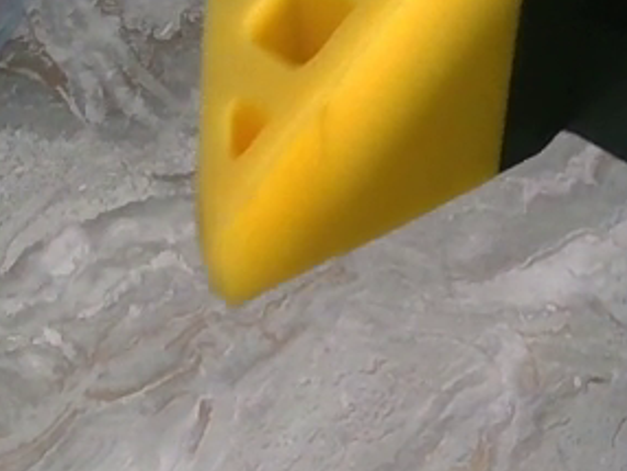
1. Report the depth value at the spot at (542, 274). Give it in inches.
18.3
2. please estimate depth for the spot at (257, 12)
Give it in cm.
10.3
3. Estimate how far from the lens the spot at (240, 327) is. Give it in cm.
38.2
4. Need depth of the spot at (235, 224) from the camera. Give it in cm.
9.5
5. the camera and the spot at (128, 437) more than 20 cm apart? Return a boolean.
True
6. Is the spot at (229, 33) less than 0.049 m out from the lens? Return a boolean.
False
